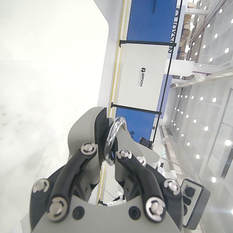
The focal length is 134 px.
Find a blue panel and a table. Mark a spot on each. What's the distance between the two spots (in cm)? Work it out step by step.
Blue panel: at (151, 6), depth: about 251.0 cm
Table: at (19, 56), depth: about 21.6 cm
Offset across the image: about 236.2 cm
Depth offset = 251.0 - 21.6 = 229.4 cm
Total distance = sqrt(offset across the image^2 + depth offset^2) = sqrt(236.2^2 + 229.4^2) = 329.3 cm
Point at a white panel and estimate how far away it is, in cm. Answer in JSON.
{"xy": [143, 79], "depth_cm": 293.6}
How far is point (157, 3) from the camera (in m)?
2.466
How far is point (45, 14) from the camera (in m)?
0.240
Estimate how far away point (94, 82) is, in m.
0.528
